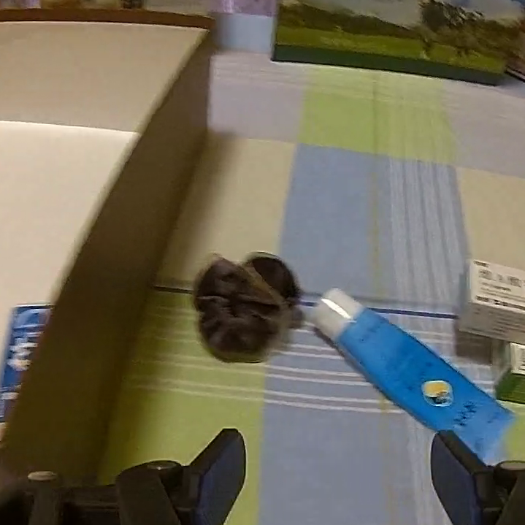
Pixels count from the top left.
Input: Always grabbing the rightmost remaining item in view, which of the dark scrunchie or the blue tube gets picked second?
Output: the dark scrunchie
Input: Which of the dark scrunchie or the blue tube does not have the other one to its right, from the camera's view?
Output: the blue tube
